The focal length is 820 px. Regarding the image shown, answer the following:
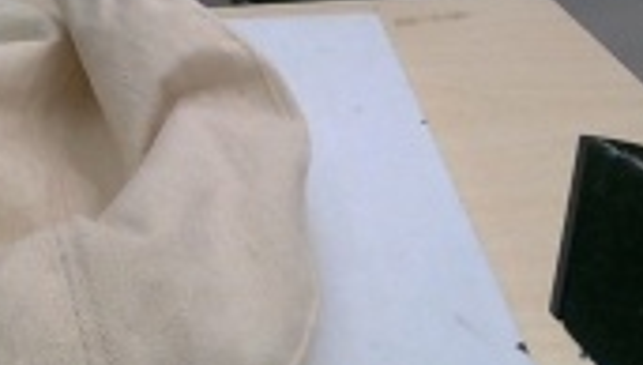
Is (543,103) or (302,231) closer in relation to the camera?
(302,231)

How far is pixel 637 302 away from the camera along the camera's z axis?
9.6cm

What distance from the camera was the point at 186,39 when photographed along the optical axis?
252 millimetres

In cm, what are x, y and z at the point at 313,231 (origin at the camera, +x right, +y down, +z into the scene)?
(-0.4, 1.6, 27.4)

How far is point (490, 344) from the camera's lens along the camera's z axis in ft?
0.760

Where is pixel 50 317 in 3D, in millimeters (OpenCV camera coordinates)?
(-57, 29, 166)

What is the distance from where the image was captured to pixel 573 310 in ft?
0.353

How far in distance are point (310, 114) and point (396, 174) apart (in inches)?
2.24

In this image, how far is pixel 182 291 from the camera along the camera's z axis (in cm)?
18.1

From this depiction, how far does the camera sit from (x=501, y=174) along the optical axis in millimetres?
346

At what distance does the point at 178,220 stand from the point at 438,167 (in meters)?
0.137

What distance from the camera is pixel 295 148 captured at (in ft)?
0.813

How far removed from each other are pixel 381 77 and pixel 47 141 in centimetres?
16.6

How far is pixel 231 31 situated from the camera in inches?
10.22

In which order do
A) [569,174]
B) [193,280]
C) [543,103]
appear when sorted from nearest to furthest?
[193,280]
[569,174]
[543,103]

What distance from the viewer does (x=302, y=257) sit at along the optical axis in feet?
0.720

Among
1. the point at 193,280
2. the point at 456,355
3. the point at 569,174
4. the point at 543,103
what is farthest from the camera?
the point at 543,103

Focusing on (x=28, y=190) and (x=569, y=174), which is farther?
(x=569, y=174)

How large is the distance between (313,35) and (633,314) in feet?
1.116

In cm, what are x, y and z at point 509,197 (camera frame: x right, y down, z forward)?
(6.9, 0.5, 33.3)

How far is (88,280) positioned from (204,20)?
0.112 m

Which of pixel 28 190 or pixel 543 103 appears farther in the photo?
pixel 543 103

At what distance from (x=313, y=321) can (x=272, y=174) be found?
4.5cm
